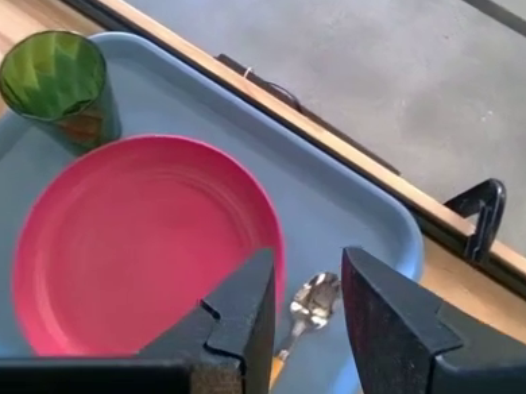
If the camera pans left, does the handle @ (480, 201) leave the frame earlier or later than whatever is at the centre right now?
Earlier
If the handle slid sideways at a constant speed, which way, right or left, would get it out of the photo later?
Left
